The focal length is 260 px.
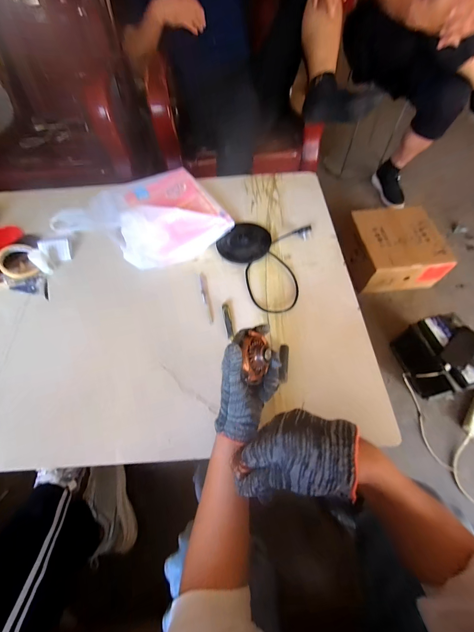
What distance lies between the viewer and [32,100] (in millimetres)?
1303

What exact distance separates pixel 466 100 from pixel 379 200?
0.460m

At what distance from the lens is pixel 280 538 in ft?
2.279

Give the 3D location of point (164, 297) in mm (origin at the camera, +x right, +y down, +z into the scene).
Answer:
(-174, -45, 626)

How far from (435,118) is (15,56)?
186.4 centimetres

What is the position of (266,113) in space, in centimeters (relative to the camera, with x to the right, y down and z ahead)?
(12.7, -86.9, 111.4)

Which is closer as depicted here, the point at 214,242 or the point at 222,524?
the point at 222,524

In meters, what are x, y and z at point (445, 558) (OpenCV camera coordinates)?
(0.224, 0.260, 0.278)

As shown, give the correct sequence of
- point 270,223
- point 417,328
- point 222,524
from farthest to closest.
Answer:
point 417,328
point 270,223
point 222,524

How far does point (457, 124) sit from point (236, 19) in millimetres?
954

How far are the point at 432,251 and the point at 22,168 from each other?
5.845 feet

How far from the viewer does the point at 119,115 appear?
1.286 meters

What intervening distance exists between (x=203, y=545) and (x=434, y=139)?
1.596 meters

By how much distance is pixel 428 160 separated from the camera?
1209 millimetres

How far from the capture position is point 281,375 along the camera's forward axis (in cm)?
51.3

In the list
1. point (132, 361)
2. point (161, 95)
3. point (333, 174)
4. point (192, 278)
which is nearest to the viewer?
point (132, 361)

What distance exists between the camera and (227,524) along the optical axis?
12.68 inches

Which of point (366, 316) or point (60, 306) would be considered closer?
point (60, 306)

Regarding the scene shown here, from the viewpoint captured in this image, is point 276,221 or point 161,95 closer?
point 276,221

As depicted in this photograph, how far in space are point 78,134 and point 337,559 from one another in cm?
196.9

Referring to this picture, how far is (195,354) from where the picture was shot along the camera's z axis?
21.92 inches

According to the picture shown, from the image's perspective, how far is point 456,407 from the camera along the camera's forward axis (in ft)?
2.871

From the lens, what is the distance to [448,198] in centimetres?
135.3
